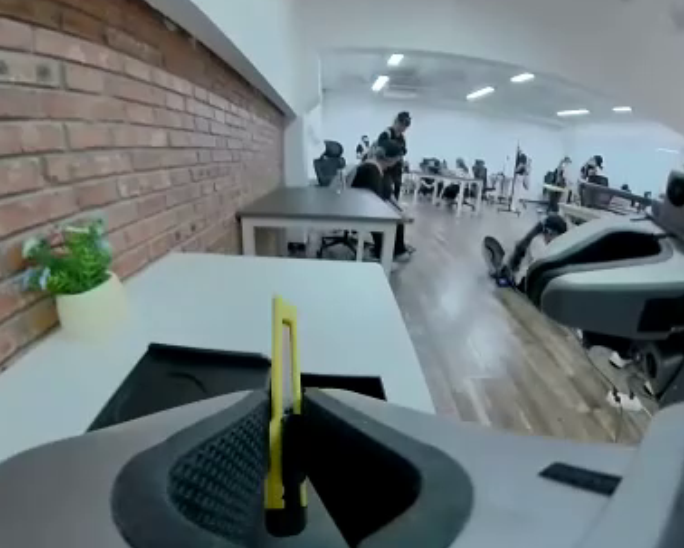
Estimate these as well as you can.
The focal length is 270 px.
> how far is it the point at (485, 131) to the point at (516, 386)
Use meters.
4.81
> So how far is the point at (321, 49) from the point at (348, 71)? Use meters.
2.22
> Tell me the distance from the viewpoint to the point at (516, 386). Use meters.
1.37
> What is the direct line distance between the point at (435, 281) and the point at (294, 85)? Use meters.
2.12
